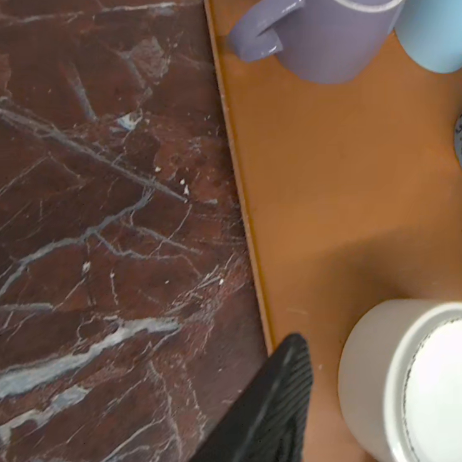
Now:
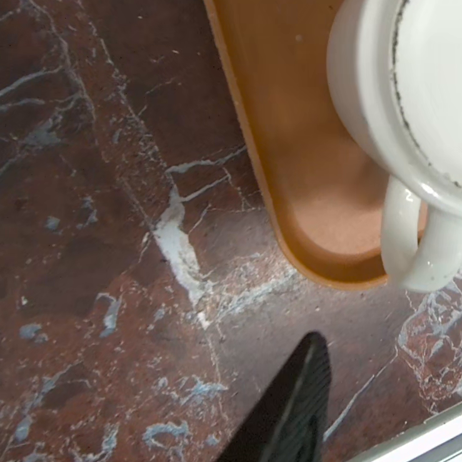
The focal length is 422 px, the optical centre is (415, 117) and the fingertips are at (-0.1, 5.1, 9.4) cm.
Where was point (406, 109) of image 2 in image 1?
[412, 440]
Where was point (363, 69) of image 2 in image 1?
[387, 415]
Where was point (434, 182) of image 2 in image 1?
out of view
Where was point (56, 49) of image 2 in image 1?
[163, 403]
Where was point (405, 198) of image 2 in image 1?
out of view
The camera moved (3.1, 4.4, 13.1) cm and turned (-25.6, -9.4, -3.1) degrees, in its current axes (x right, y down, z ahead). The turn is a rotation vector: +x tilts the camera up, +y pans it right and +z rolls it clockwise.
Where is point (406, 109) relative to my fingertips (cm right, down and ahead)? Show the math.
In image 1: (412, 440)
Lens distortion: small, but non-square pixels can throw off triangulation
Estimated depth: about 10.2 cm
Right of the camera = (x - centre x) * depth / focal length = (406 - 415) * 10.2 / 422 = -0.2 cm
Down from the camera = (y - centre y) * depth / focal length = (109 - 117) * 10.2 / 422 = -0.2 cm
Offset = (right, down, depth) - fingertips = (-0.2, -0.2, 10.2) - (-0.1, 5.1, 9.4) = (-0.1, -5.3, 0.8) cm
Between the fingers? no
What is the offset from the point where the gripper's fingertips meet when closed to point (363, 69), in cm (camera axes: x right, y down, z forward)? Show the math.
In image 1: (387, 415)
Lens distortion: small, but non-square pixels can throw off triangulation
Estimated depth: about 10.3 cm
Right of the camera = (x - centre x) * depth / focal length = (363 - 415) * 10.3 / 422 = -1.3 cm
Down from the camera = (y - centre y) * depth / focal length = (69 - 117) * 10.3 / 422 = -1.2 cm
Offset = (right, down, depth) - fingertips = (-1.3, -1.2, 10.3) - (-0.1, 5.1, 9.4) = (-1.2, -6.3, 0.9) cm
Between the fingers? no
